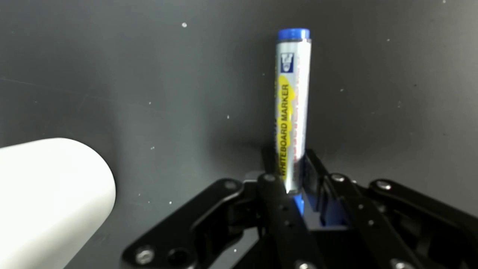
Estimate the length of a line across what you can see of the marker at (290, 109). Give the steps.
Actual span ≈ 1.8 cm
Opposite edges: (275, 109), (307, 111)
Span in the image = sqrt((307 - 275)^2 + (111 - 109)^2) = 32 px
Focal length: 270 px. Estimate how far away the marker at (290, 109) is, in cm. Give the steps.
Distance from the camera = focal length * actual span / span in the image = 270 * 1.8 / 32 = 15.2 cm
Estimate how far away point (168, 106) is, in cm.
17.3
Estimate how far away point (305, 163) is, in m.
0.16
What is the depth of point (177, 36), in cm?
16.3
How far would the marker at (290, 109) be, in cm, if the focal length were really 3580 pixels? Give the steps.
Distance from the camera = focal length * actual span / span in the image = 3580 * 1.8 / 32 = 201.4 cm
